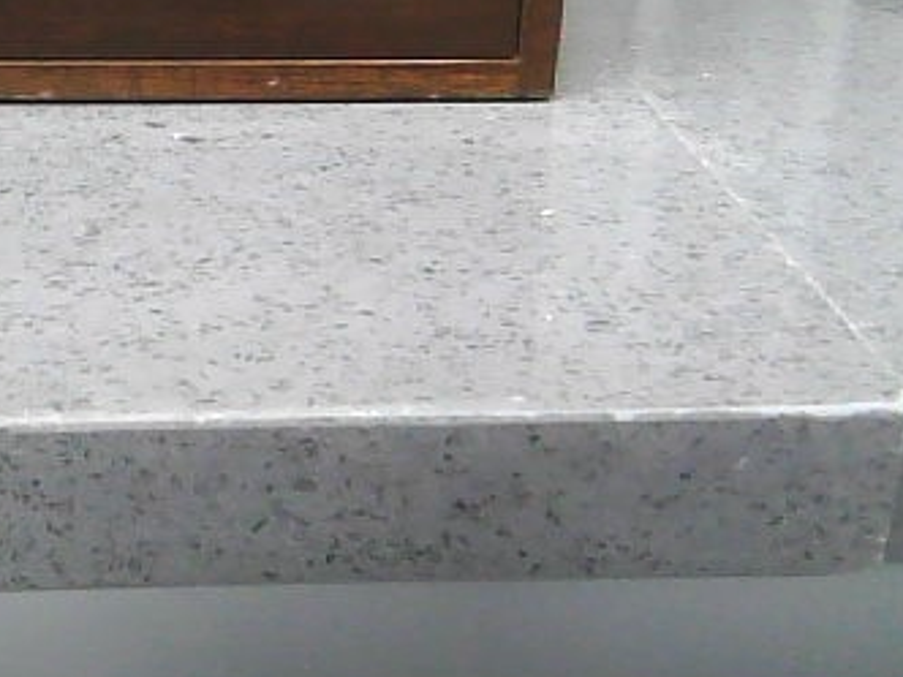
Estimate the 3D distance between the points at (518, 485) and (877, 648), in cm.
11.1
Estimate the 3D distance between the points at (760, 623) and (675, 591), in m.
0.022
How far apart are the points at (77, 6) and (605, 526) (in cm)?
22.8
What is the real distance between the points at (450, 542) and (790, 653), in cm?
9.8
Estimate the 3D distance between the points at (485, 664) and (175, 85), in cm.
19.9
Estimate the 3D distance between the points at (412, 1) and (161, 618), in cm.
20.3
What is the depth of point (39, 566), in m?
0.268
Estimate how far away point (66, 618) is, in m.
0.295
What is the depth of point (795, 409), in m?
0.262
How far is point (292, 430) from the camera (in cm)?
25.9
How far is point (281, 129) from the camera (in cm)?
42.4
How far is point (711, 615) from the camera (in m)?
0.302
